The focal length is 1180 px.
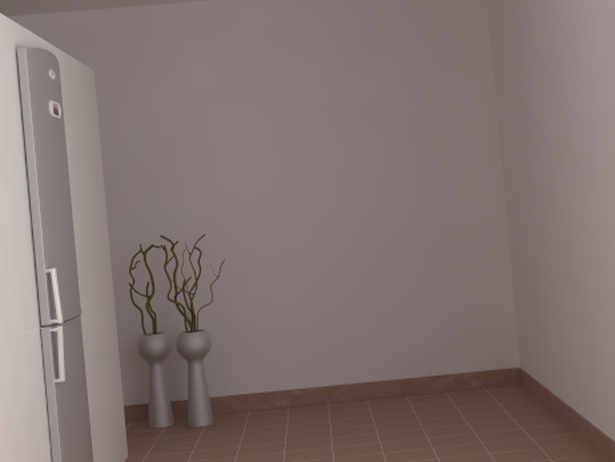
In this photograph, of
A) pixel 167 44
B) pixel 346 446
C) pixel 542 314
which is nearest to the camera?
pixel 346 446

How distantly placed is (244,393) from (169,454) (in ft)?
3.82

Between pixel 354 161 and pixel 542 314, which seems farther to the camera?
pixel 354 161

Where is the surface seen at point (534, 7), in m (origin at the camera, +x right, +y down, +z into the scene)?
(1.13, -1.11, 5.78)

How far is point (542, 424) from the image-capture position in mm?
5949

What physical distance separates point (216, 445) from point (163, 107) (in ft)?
6.99

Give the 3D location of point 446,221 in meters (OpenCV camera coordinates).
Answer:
(0.85, -0.06, 7.20)

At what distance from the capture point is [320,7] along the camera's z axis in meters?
7.17

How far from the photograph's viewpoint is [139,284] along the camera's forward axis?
721cm

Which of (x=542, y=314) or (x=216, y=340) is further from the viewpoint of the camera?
(x=216, y=340)

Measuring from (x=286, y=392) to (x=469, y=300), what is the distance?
1.24 metres

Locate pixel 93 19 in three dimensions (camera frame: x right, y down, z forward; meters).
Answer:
(-1.29, -1.28, 7.17)

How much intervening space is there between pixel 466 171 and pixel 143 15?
85.9 inches

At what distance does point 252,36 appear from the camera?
7.17 meters

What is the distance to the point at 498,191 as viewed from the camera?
23.6ft

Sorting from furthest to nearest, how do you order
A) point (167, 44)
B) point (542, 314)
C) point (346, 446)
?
point (167, 44)
point (542, 314)
point (346, 446)

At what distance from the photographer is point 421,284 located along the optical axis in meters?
7.21

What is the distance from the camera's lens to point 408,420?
252 inches

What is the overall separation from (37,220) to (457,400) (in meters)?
3.20

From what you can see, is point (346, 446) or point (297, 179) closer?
point (346, 446)

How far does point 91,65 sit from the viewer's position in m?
7.18

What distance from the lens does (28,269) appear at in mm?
4397

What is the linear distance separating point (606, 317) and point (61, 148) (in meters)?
2.35
